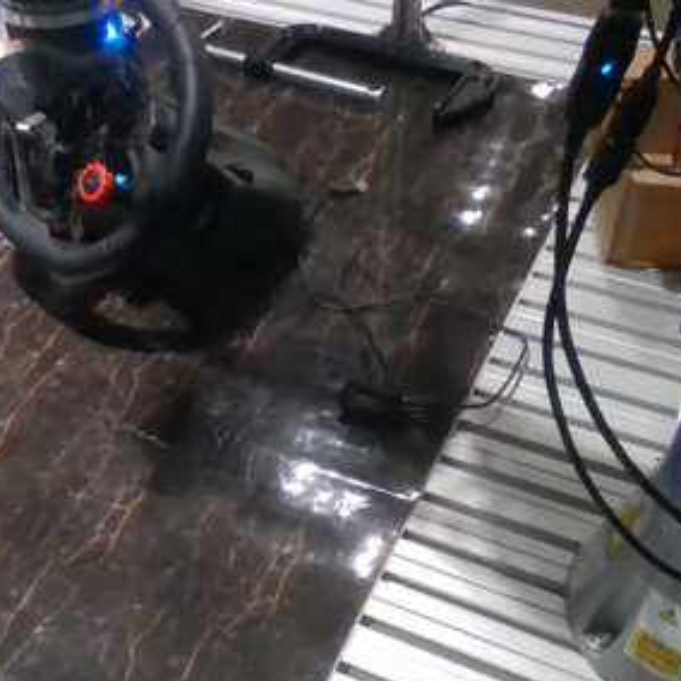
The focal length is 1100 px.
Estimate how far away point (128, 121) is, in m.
0.81
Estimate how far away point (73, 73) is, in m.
0.71
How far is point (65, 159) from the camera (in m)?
0.76
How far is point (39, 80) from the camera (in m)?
0.72
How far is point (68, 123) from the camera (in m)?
0.75
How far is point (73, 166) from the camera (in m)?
0.76
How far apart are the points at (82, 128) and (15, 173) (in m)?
0.06
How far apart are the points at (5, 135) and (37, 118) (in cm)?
2.3
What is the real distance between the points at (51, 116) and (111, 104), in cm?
5.7
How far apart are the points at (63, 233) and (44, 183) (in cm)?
5.8
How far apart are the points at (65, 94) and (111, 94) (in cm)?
4.4
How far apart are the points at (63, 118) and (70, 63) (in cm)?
4.4
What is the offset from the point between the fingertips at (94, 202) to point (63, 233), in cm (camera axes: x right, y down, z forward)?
-1.8, 3.0, -3.6
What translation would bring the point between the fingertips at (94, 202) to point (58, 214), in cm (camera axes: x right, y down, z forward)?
-1.9, 1.9, -5.0
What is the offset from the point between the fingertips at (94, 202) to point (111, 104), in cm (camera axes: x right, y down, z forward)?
1.9, -5.7, -5.8
